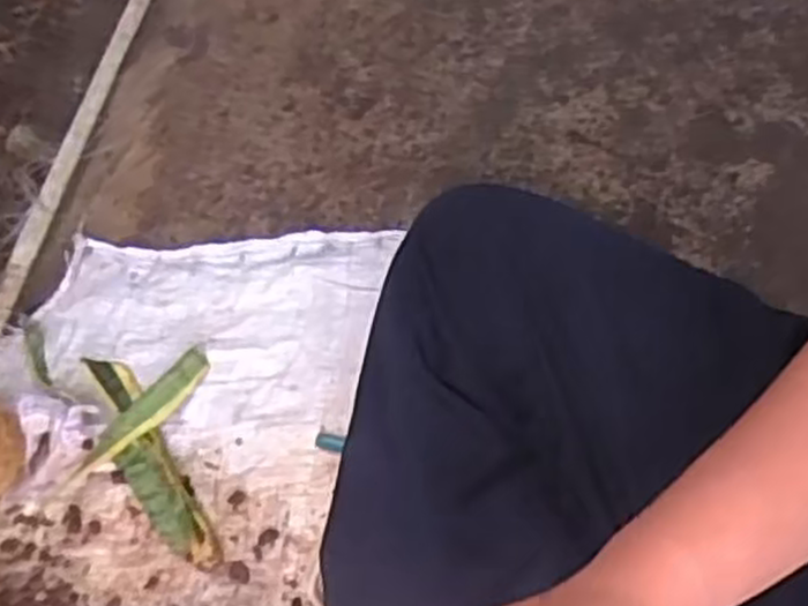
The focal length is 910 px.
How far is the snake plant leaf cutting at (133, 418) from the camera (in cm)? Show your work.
Edge pixels: (66, 486), (208, 360)
Physical size ≈ 16.3 cm
Apparent size = √((208 - 66)² + (486 - 360)²) = 190 px
Distance from the camera = focal length × physical size / apparent size = 910 × 16.3 / 190 = 78.1 cm
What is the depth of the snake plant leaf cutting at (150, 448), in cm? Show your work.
Edge pixels: (187, 351), (208, 568)
Physical size ≈ 18.4 cm
Apparent size = √((208 - 187)² + (568 - 351)²) = 218 px
Distance from the camera = focal length × physical size / apparent size = 910 × 18.4 / 218 = 76.8 cm
